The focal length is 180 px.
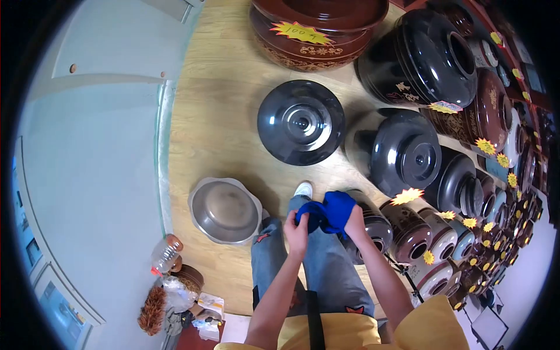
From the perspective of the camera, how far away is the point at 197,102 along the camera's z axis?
76.9 cm

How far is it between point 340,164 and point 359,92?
38.7cm

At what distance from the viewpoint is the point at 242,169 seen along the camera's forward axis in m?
0.919

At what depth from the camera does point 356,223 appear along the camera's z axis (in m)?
0.386

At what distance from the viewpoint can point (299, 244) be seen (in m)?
0.401

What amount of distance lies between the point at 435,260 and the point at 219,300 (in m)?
1.702

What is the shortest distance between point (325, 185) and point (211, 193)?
619mm

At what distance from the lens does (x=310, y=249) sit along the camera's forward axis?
58.9 cm

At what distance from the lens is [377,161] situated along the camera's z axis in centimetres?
54.5

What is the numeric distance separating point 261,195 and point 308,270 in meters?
0.531

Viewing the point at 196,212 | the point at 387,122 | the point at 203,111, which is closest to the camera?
the point at 387,122

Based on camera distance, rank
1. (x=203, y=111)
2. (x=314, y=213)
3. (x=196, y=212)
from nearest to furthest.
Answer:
1. (x=314, y=213)
2. (x=203, y=111)
3. (x=196, y=212)

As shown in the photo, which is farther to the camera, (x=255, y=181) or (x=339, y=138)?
(x=255, y=181)

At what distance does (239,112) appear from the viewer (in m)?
0.822

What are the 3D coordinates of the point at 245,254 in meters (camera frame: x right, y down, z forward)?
(-0.259, 0.428, 1.024)

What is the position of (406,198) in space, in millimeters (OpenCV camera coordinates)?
(447, 52, 566)

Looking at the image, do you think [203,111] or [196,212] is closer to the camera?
[203,111]

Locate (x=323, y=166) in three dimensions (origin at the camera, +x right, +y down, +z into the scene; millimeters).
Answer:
(182, -88, 891)

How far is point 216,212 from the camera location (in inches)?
36.99

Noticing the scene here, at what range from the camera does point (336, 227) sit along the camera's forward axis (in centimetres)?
42.4

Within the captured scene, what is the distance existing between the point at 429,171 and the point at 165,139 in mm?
1211

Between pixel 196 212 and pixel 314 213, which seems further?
pixel 196 212

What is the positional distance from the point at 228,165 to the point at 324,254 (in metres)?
0.646
